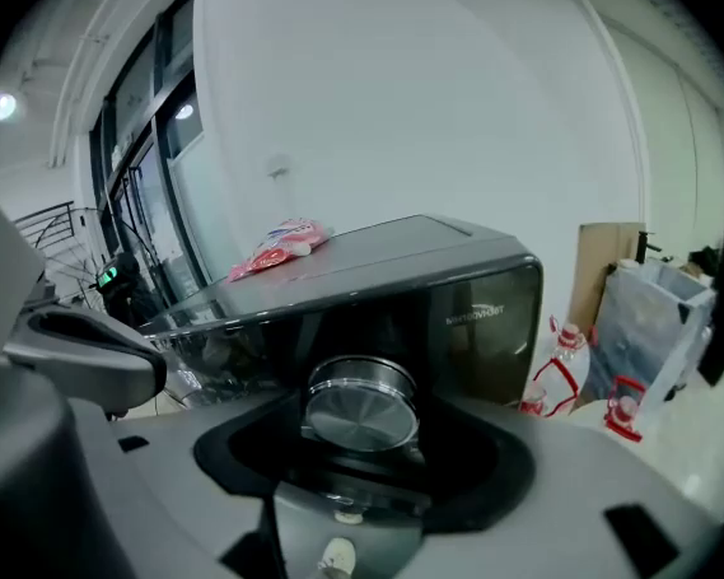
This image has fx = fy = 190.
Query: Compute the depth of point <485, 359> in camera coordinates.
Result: 8.6 centimetres.
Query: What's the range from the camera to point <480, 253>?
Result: 8.7 centimetres.
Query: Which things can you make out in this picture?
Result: A dark appliance with a silver knob, a pink and red packet, clear bottles with red handles, a cardboard piece, a translucent bin and a glass door.
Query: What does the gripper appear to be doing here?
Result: Gripping or turning a round knob
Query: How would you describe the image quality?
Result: Wide-angle fisheye distortion, slightly soft, evenly lit
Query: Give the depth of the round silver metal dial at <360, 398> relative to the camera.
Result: 8.1 centimetres.
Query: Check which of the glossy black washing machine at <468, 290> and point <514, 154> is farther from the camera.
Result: Point <514, 154>.
